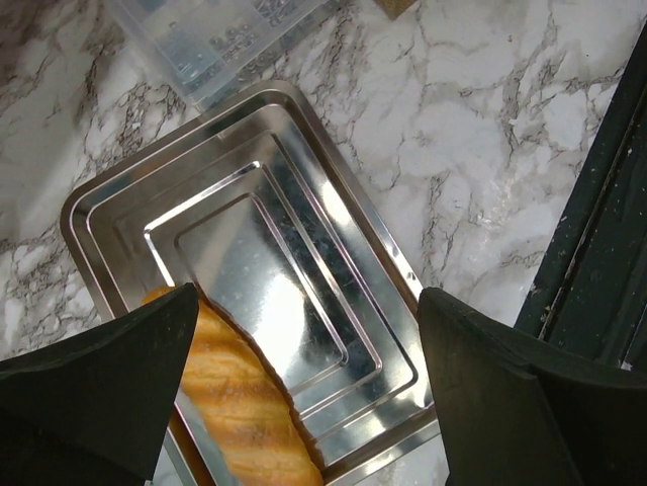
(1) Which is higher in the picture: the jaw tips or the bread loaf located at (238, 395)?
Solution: The jaw tips.
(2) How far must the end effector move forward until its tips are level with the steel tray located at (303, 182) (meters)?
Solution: 0.200 m.
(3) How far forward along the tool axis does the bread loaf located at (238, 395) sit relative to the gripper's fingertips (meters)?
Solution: 0.029 m.
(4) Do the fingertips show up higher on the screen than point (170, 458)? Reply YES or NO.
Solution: YES.
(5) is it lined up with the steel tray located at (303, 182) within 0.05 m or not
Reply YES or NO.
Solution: NO.
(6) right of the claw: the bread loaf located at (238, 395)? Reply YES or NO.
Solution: NO.
